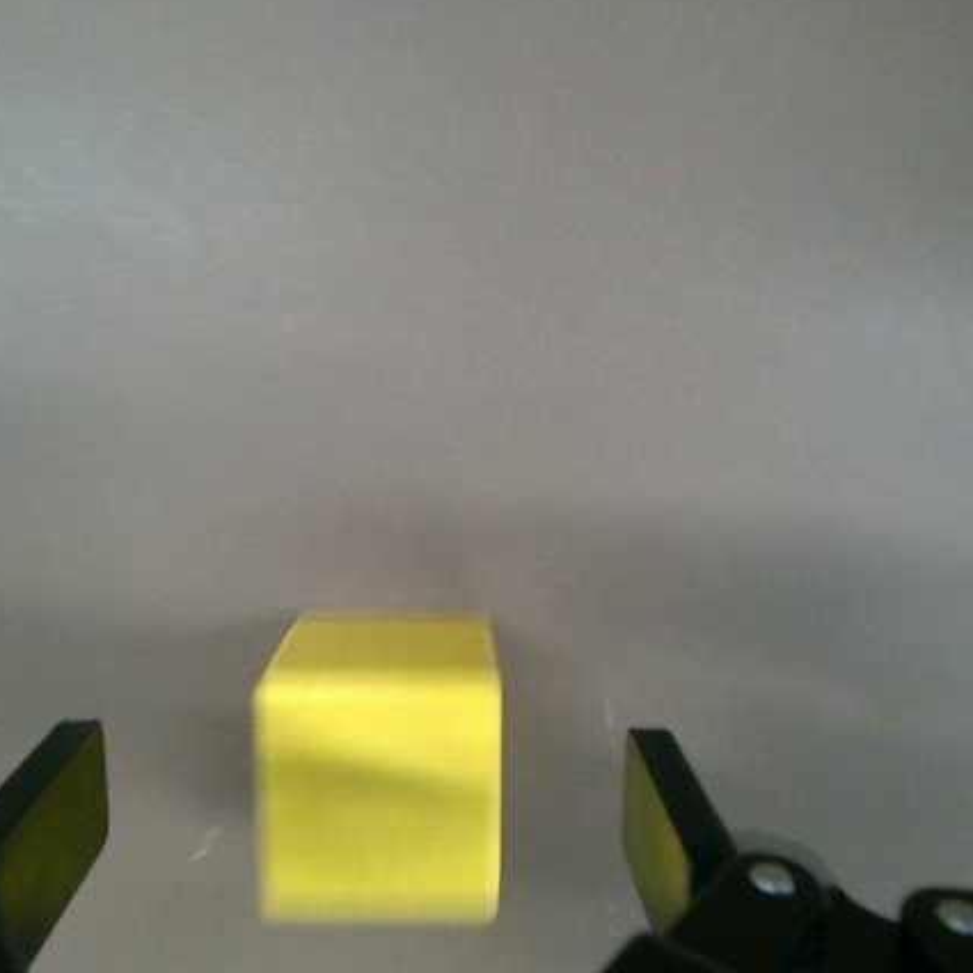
pixel of the yellow block ... [376, 763]
